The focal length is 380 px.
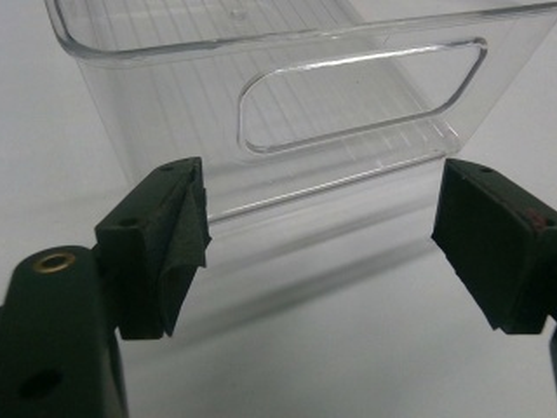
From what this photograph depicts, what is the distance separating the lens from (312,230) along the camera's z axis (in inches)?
6.15

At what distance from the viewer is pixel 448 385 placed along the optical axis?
129mm

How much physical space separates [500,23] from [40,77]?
0.195 m

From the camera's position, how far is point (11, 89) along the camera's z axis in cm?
17.9

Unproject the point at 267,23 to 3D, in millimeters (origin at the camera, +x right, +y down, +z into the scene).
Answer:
(-6, -110, 225)

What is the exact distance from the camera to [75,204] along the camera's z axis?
151mm

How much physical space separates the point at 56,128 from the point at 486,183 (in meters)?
0.170

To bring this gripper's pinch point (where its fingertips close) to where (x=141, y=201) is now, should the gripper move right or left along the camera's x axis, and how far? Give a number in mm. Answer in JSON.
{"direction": "left", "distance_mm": 41}

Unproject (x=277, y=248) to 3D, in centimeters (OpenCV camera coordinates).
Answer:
(0.0, 1.6, 15.1)

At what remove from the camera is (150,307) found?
3.07 inches

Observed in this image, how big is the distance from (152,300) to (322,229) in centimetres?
9.2

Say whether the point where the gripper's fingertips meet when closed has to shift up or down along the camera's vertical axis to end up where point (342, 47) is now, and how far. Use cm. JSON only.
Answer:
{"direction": "up", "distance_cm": 3.9}

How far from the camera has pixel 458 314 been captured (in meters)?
0.143

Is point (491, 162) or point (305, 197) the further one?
point (491, 162)

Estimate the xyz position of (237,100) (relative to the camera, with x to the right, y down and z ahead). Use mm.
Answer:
(-11, -29, 101)

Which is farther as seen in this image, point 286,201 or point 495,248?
point 286,201

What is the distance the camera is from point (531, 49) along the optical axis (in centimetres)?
13.3

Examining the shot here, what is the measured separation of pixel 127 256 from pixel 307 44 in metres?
0.065

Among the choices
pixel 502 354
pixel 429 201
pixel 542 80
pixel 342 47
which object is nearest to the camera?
pixel 342 47

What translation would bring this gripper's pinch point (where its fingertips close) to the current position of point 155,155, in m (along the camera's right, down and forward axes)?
(-0.048, -0.011, 0.007)

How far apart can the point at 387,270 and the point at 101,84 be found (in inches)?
4.60

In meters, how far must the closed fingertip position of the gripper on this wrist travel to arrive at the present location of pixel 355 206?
0.062

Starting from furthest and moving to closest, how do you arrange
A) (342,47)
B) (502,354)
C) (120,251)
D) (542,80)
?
(542,80) > (502,354) > (342,47) > (120,251)

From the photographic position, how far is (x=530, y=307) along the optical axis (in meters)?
0.076

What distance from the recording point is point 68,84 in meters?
0.184

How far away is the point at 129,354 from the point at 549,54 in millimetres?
307
